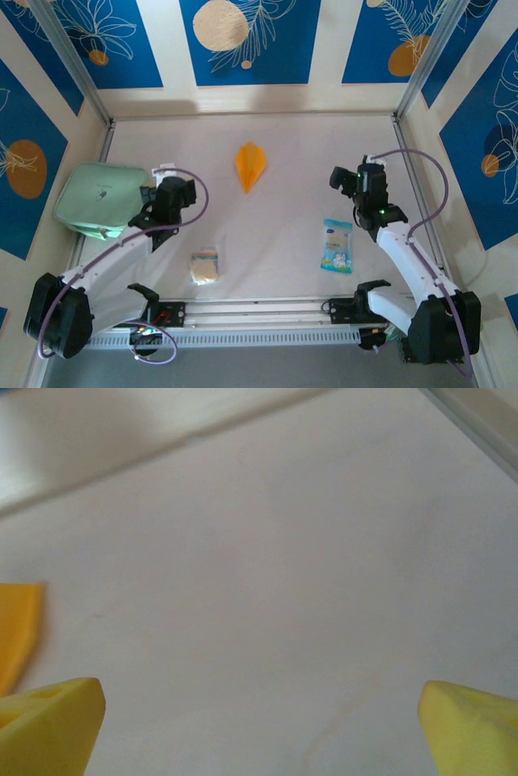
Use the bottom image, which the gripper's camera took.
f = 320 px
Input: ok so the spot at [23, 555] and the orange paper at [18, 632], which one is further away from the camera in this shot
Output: The spot at [23, 555]
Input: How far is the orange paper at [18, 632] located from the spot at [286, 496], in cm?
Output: 33.4 cm
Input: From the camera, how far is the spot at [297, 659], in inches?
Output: 10.6 in
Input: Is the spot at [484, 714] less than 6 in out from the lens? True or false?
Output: True
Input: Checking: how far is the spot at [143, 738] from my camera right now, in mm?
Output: 268 mm
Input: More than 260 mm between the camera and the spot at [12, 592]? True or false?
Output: True
